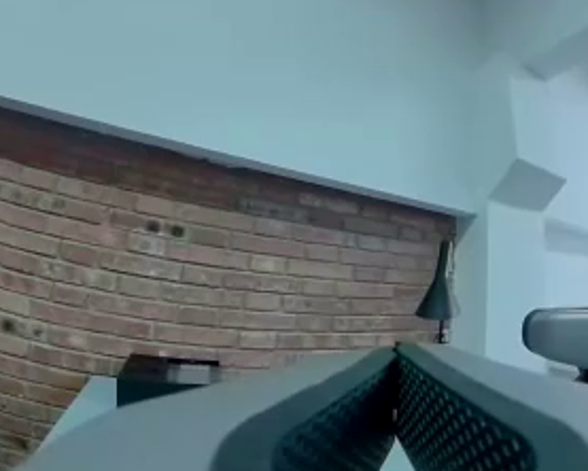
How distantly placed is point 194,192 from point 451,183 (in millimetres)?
920

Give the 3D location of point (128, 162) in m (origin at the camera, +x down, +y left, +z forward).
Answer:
(-0.200, 0.497, 0.940)

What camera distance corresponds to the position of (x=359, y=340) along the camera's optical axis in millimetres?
1101

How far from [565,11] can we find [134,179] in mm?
1763

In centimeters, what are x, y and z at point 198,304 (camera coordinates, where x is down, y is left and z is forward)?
(20.1, 28.1, 97.1)

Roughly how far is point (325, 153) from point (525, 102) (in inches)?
35.93

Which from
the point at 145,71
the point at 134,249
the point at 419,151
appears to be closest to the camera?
the point at 145,71

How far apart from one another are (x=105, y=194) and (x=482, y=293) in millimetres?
1314

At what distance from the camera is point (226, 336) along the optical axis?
985 millimetres

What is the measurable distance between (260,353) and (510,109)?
4.236 ft

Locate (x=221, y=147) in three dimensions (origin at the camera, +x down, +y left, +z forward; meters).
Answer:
(-0.237, 0.206, 0.889)

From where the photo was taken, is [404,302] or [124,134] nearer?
[124,134]

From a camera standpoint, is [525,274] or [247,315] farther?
[525,274]

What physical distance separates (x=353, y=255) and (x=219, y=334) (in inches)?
19.78

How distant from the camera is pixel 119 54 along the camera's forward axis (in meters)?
0.81

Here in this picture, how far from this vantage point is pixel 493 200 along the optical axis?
1.11m

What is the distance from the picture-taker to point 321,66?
995 mm

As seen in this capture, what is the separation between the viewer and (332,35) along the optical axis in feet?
3.33

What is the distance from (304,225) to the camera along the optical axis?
1.08m

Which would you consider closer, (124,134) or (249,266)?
(124,134)

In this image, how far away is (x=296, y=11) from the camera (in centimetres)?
97.7

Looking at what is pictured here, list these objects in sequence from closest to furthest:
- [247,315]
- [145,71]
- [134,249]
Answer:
[145,71], [134,249], [247,315]

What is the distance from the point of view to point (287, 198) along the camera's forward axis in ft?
3.52
